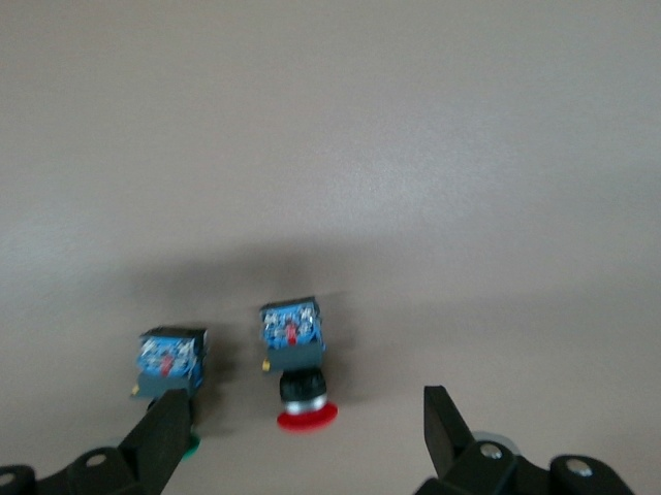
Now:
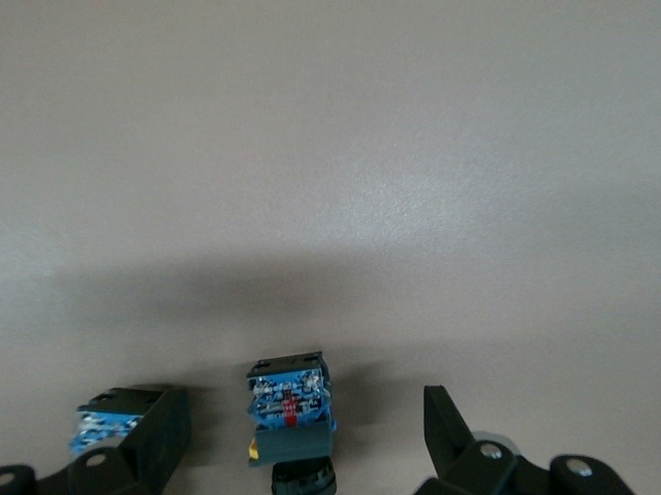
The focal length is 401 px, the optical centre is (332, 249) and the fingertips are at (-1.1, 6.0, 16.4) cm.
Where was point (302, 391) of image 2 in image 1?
[299, 320]
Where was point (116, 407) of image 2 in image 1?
[166, 334]
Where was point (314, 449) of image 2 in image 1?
[309, 360]
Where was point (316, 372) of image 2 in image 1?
[310, 306]
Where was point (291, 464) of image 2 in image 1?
[293, 370]
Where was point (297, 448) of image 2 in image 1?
[297, 360]
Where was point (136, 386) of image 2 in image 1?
[177, 324]
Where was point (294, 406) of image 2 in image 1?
[294, 331]
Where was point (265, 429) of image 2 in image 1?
[274, 349]
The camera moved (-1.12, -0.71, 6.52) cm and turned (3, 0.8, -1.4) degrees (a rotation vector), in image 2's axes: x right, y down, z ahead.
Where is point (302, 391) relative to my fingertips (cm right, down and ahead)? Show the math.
In image 1: (299, 320)
Lens distortion: small
With the camera's turn undone = (299, 320) rotated by (-3, -0.8, 1.4) degrees = (291, 341)
Shift in y = 341 − 391 = -50 px
Pixels from centre = 341 − 249 = 92 px
Depth = (focal length × move down − pixels from centre × move ahead) ÷ shift = (401 × (-0.71) − 92 × 6.52) ÷ (-50) = (-284.71 − 599.84) ÷ (-50) = -884.55 ÷ (-50) = 17.7 cm
Right of the camera = (x − centre x) × depth ÷ focal length = (302 − 332) × 17.7 ÷ 401 = -1.3 cm
Down from the camera = (y − centre y) × depth ÷ focal length = (391 − 249) × 17.7 ÷ 401 = 6.3 cm
Offset = (right, down, depth) − fingertips = (-1.3, 6.3, 17.7) − (-1.1, 6.0, 16.4) = (-0.2, 0.3, 1.3) cm
Would closing now pinch that exact spot? maybe
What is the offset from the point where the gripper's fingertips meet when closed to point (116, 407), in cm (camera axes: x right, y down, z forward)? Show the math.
In image 1: (166, 334)
Lens distortion: small
With the camera's turn undone = (166, 334) rotated by (-3, -0.8, 1.4) degrees = (155, 353)
Shift in y = 353 − 407 = -54 px
Pixels from centre = 353 − 249 = 104 px
Depth = (focal length × move down − pixels from centre × move ahead) ÷ shift = (401 × (-0.71) − 104 × 6.52) ÷ (-54) = (-284.71 − 678.08) ÷ (-54) = -962.79 ÷ (-54) = 17.8 cm
Right of the camera = (x − centre x) × depth ÷ focal length = (116 − 332) × 17.8 ÷ 401 = -9.6 cm
Down from the camera = (y − centre y) × depth ÷ focal length = (407 − 249) × 17.8 ÷ 401 = 7.0 cm
Offset = (right, down, depth) − fingertips = (-9.6, 7.0, 17.8) − (-1.1, 6.0, 16.4) = (-8.5, 1.0, 1.4) cm
Would closing now pinch that exact spot? no
